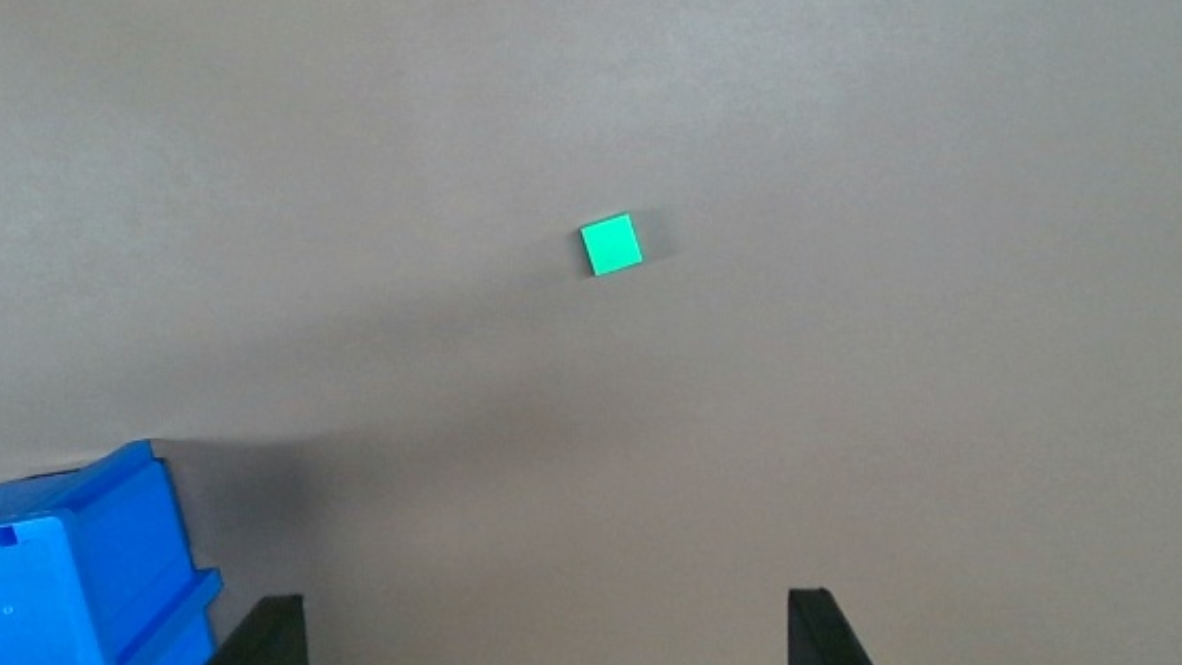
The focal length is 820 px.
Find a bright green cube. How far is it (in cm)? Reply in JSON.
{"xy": [609, 240], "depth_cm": 57.8}
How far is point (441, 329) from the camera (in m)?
0.621
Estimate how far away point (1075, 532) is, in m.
0.644
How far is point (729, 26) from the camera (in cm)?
57.3
